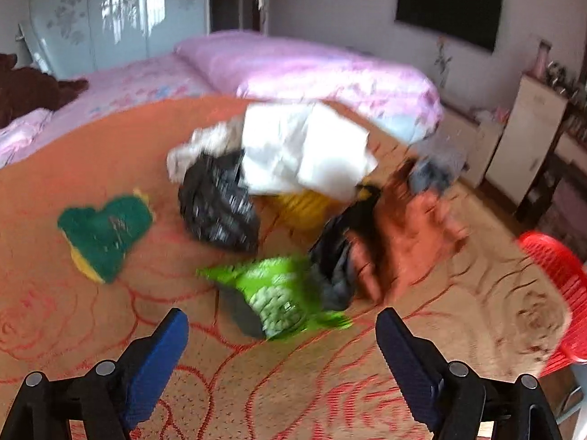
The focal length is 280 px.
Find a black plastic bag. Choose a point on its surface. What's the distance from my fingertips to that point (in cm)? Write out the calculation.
Where the fingertips would meet: pixel (280, 313), depth: about 13.1 cm
Black plastic bag: pixel (218, 206), depth: about 13.6 cm
Forward = object depth - fingertip depth = 13.6 - 13.1 = 0.5 cm
Right of the fingertips: about -3.1 cm
Down from the fingertips: about -5.2 cm
Total distance = sqrt(forward^2 + right^2 + down^2) = sqrt(0.5^2 + (-3.1)^2 + (-5.2)^2) = 6.1 cm
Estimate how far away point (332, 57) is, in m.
0.818
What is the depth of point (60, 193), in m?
0.203
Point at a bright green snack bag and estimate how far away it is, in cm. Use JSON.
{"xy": [275, 296], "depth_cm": 11.9}
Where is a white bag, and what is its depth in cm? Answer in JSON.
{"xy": [308, 152], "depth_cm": 16.0}
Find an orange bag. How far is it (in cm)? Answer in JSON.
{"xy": [412, 229], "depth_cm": 12.1}
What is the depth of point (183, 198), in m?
0.148
